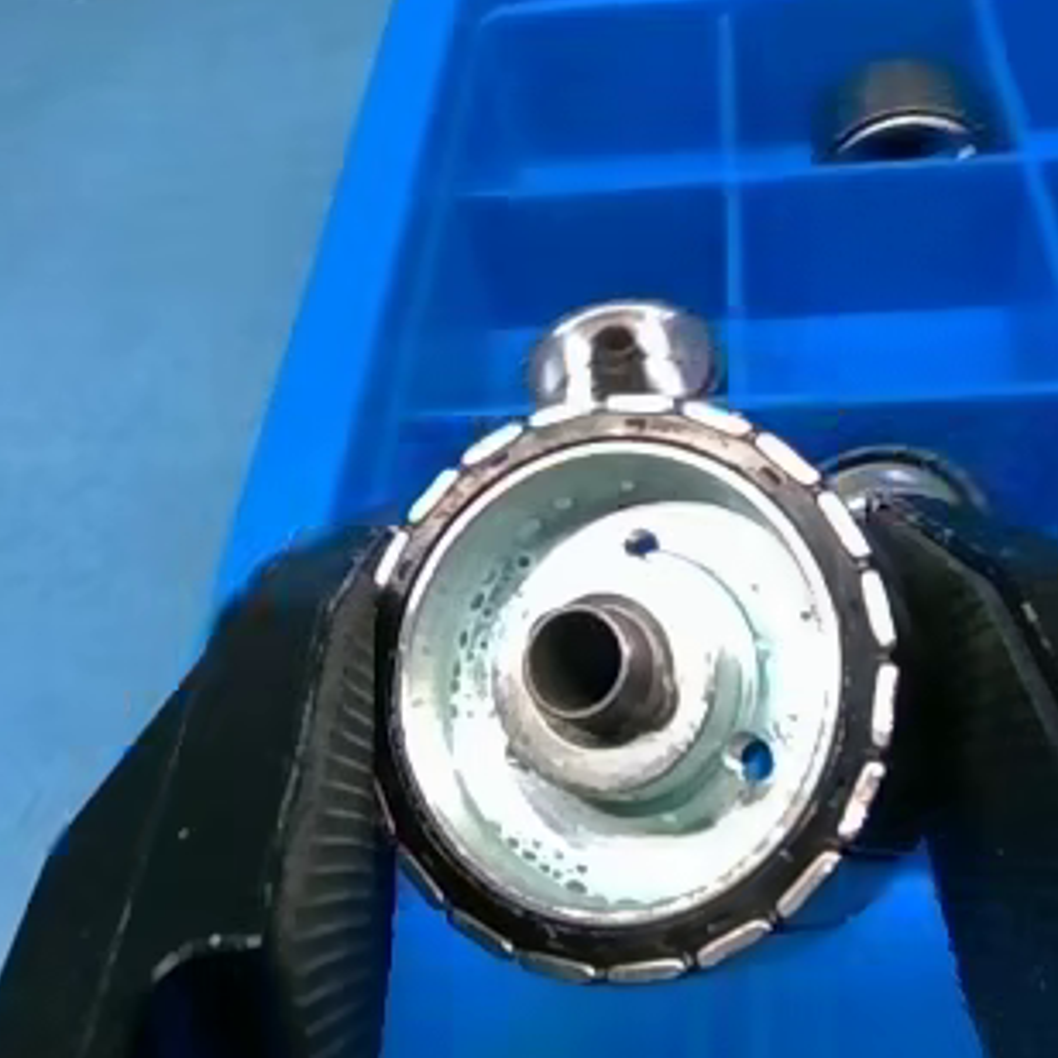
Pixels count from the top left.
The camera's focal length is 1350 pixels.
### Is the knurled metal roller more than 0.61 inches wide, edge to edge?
Yes.

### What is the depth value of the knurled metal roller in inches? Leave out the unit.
3.2

